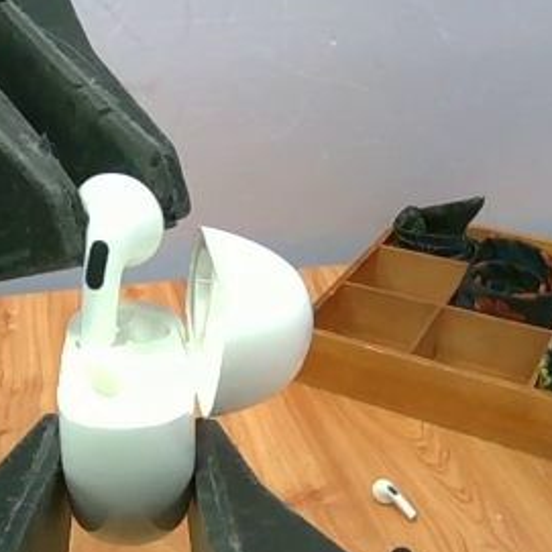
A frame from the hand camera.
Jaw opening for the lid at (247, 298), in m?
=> 0.020 meters
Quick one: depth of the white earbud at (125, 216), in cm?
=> 12.4 centimeters
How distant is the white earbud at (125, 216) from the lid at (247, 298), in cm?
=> 2.5 centimeters
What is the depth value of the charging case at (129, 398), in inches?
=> 4.5 inches
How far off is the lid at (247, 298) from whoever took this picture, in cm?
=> 11.3 centimeters
